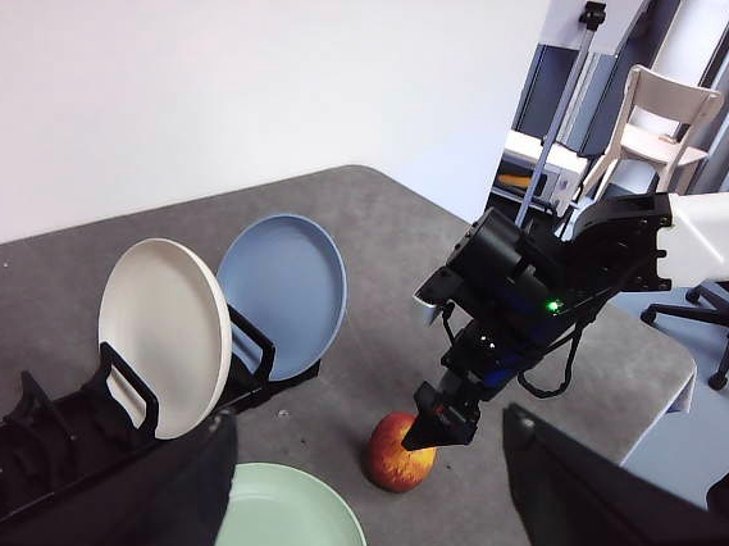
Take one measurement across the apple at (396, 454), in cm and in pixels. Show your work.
Physical size ≈ 7.3 cm
Endpoints: (377, 424), (416, 484)
Size in pixels = sqrt((416 - 377)^2 + (484 - 424)^2) = 72 px
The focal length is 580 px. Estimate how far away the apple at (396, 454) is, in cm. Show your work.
Depth = focal length * physical size / size in pixels = 580 * 7.3 / 72 = 58.8 cm
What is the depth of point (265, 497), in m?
0.577
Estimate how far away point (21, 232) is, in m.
0.844
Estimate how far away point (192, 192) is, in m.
1.024
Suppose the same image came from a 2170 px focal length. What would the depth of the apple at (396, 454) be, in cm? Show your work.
Depth = focal length * physical size / size in pixels = 2170 * 7.3 / 72 = 220.0 cm
